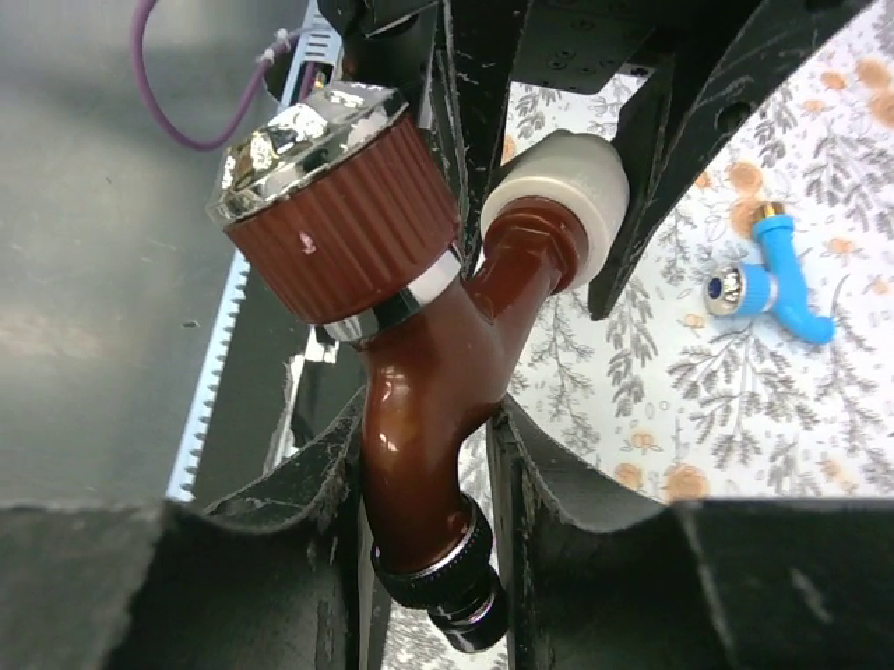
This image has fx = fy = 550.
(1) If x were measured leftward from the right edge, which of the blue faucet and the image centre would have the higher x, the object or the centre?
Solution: the centre
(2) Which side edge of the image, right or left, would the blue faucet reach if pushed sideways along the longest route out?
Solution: left
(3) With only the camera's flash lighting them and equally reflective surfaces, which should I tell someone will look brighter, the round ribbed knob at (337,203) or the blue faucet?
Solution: the round ribbed knob
